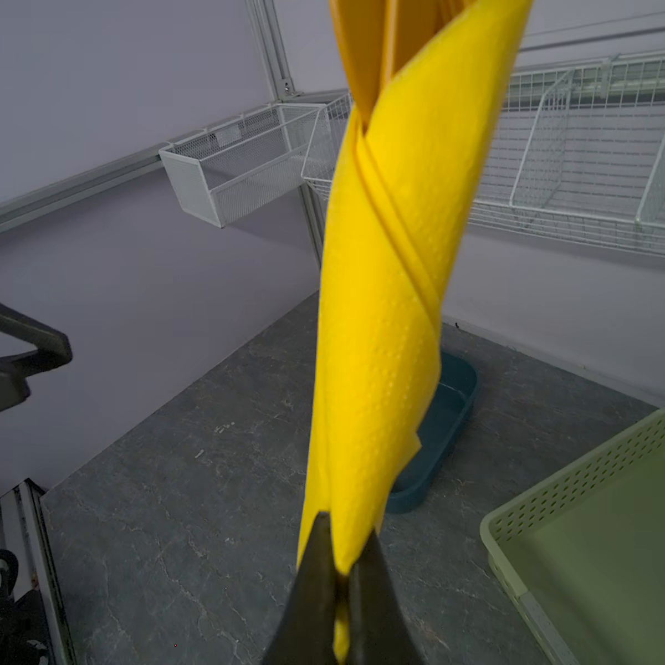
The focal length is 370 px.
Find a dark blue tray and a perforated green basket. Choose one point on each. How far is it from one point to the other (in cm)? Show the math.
Dark blue tray: at (412, 495), depth ≈ 44.0 cm
Perforated green basket: at (655, 557), depth ≈ 38.9 cm
Gap across the image ≈ 24.8 cm
Depth gap = 44.0 − 38.9 = 5.1 cm
Total distance = √(gap across the image² + depth gap²) = √(24.8² + 5.1²) = 25.3 cm
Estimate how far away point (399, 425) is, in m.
0.071
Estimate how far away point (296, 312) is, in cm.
87.9
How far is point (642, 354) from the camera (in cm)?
53.7
